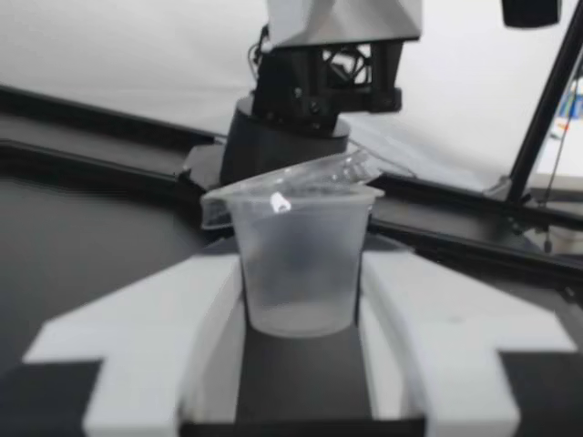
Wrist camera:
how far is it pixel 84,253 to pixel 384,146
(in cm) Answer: 53.7 centimeters.
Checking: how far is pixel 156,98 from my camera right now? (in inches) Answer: 34.8 inches.
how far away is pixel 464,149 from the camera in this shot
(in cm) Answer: 85.3 centimeters.
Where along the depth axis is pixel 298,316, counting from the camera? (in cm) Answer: 11.0 centimeters.
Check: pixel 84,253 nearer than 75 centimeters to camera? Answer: Yes.
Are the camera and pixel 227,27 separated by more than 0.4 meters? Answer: Yes.
